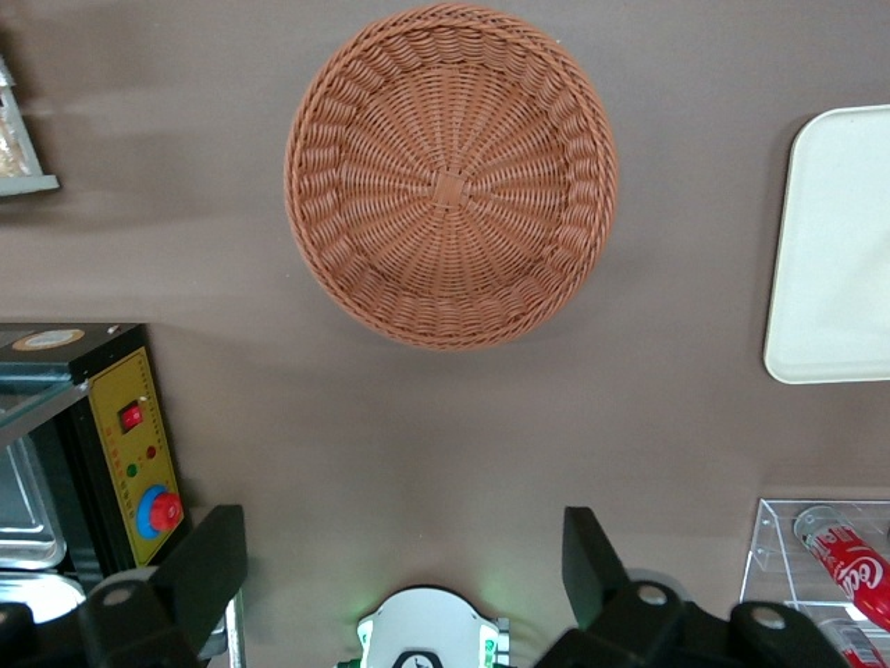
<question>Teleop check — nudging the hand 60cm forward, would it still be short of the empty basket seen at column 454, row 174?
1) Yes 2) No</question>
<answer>2</answer>
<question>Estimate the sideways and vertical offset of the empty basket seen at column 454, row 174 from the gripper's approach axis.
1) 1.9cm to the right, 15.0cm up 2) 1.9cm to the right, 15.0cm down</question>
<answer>1</answer>
